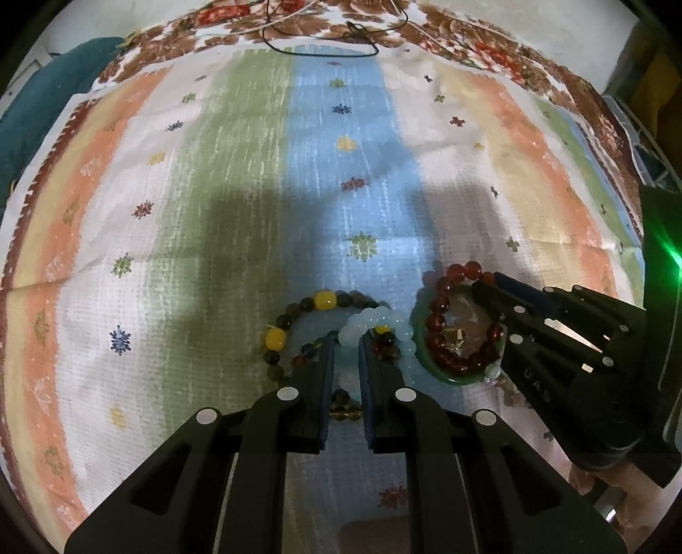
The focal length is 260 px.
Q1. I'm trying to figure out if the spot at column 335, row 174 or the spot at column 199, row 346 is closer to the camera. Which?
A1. the spot at column 199, row 346

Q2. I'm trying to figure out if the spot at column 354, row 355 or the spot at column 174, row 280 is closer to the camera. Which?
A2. the spot at column 354, row 355

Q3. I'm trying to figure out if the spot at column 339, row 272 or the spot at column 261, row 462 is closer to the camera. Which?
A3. the spot at column 261, row 462

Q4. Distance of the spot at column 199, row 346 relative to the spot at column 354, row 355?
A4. 99 mm

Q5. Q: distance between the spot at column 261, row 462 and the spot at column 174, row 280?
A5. 154 mm

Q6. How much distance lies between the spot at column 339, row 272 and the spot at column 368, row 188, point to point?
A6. 74 mm

